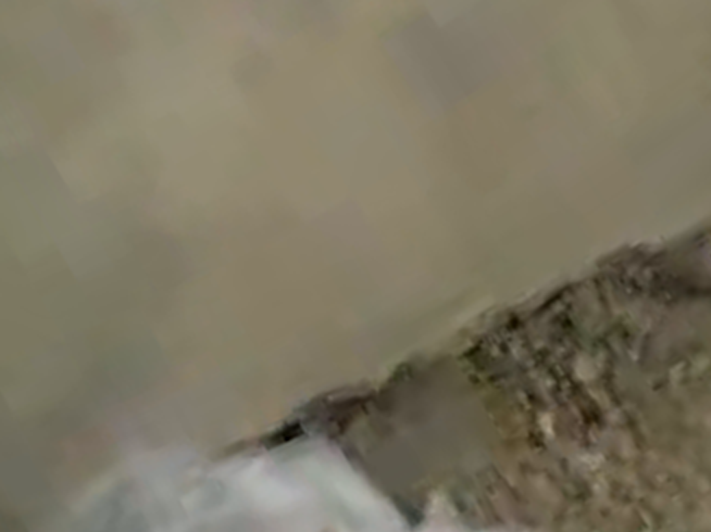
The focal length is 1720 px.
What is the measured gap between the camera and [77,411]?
77.9 centimetres

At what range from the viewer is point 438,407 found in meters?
0.875

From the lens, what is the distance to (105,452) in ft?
2.528

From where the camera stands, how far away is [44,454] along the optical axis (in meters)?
0.779

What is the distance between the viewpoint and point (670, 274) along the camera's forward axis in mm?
940

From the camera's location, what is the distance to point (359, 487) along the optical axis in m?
0.765

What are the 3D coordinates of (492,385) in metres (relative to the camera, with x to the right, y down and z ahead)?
(0.070, 0.062, 0.895)

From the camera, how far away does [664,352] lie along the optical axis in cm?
92.6

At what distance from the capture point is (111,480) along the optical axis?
75.4cm

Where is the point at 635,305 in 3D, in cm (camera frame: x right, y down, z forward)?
(14.7, 2.1, 93.0)

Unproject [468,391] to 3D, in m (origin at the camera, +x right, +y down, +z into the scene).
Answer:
(0.057, 0.065, 0.892)

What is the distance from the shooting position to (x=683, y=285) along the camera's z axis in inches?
37.11

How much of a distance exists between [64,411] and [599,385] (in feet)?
0.952

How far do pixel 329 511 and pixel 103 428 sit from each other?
0.113 metres
